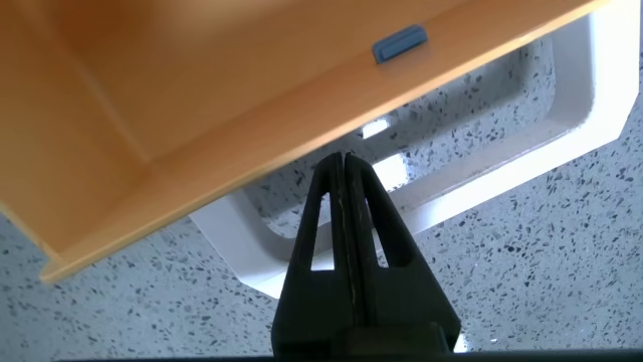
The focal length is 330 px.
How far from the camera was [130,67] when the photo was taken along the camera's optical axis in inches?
4.37

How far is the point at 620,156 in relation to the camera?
0.536 feet

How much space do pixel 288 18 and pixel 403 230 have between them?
86mm

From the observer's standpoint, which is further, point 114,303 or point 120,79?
point 114,303

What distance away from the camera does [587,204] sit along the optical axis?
173 mm

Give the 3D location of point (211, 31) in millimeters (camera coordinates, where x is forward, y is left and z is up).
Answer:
(112, 36, 51)

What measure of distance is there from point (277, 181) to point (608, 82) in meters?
0.125

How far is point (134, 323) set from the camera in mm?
161

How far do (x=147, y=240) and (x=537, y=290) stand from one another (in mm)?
217

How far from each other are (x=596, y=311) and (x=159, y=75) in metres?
0.282

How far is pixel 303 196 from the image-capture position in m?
0.147

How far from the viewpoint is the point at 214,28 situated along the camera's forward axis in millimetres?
112

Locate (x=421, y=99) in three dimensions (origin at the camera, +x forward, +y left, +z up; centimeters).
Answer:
(13.8, -4.5, 3.4)

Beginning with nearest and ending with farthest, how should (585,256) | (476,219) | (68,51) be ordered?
(68,51), (476,219), (585,256)

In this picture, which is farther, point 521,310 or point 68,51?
point 521,310

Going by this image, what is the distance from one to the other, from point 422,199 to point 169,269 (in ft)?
0.389

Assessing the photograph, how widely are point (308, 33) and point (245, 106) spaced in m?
0.036

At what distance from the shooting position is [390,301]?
68mm

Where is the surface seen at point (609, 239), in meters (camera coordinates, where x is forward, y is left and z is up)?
(0.185, -0.169, -0.034)

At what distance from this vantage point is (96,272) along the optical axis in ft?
0.485

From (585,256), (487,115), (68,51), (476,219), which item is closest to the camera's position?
(68,51)

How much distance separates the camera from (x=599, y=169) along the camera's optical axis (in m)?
0.165

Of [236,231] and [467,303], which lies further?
[467,303]
